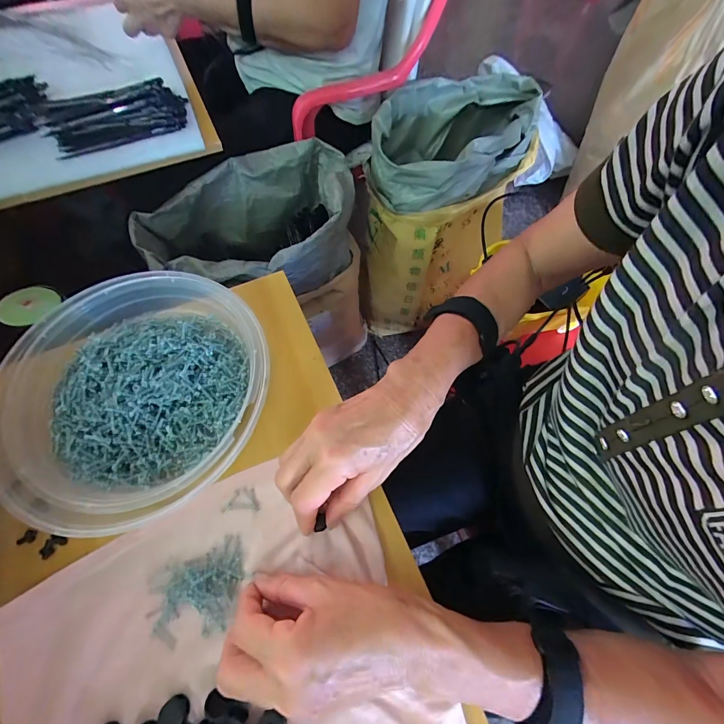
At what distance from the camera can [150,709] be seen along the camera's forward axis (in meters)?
0.232

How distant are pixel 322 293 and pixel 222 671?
0.517 metres

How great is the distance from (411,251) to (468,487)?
0.495m

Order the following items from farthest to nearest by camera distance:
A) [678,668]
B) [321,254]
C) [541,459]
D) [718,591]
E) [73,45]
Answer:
[73,45], [321,254], [541,459], [678,668], [718,591]

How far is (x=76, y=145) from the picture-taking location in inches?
20.52

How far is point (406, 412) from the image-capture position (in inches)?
9.80

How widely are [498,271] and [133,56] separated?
72.8cm

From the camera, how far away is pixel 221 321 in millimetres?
348

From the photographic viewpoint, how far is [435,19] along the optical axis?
1.828 ft

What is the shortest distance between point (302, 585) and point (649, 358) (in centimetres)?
26.5

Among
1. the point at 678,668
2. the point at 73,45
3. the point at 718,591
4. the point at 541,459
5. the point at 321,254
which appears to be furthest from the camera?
the point at 73,45

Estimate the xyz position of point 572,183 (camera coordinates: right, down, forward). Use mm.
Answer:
(601, -509, 983)

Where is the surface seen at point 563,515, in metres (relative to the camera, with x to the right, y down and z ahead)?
(0.184, 0.140, 0.314)

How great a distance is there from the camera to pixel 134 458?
0.284 m

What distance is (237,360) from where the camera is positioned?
324 millimetres

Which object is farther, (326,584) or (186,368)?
(186,368)

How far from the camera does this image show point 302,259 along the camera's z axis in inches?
20.68

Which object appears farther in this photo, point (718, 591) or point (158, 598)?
point (158, 598)

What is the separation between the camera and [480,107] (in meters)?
0.712

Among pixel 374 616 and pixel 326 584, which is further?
pixel 326 584

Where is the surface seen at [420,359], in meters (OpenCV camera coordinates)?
(0.047, -0.002, 0.278)

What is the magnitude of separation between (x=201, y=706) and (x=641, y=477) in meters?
0.332

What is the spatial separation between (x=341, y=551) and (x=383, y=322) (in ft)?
2.206
